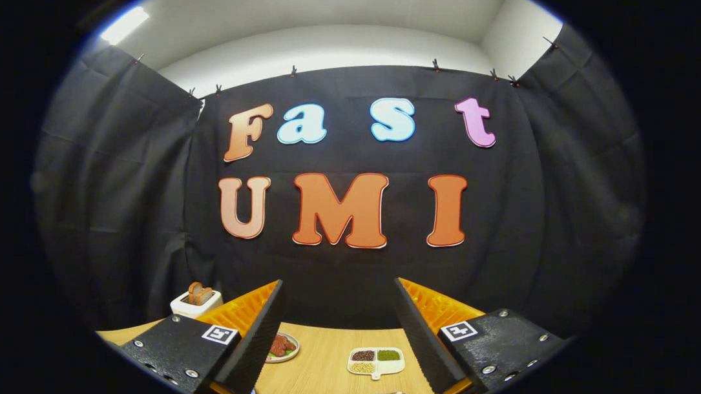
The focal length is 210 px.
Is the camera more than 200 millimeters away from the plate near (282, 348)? Yes.
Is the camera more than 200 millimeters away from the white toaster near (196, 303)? Yes.
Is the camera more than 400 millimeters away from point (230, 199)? Yes.
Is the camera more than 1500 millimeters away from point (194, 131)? No.
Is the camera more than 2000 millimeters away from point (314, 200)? No.
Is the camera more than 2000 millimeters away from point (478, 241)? No.
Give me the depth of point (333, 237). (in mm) 774
